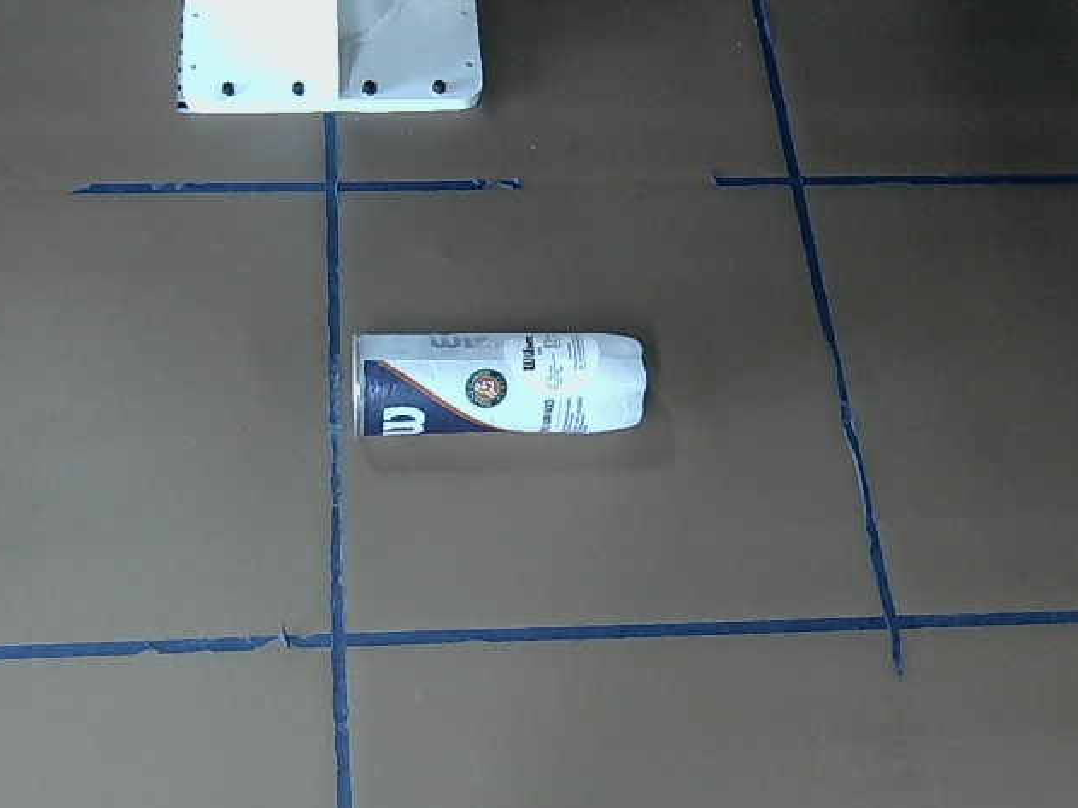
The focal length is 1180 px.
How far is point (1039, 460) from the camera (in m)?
0.921
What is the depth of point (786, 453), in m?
0.911
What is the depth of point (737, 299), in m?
0.970
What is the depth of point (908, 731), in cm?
82.4
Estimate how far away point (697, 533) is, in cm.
88.1
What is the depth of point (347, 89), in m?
1.011
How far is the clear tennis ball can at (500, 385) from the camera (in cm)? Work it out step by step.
Edges: (352, 385), (648, 385)
True size ~ 21.5 cm
Size in pixels = 648 - 352 = 296 px
Depth = focal length * true size / size in pixels = 1180 * 21.5 / 296 = 85.7 cm
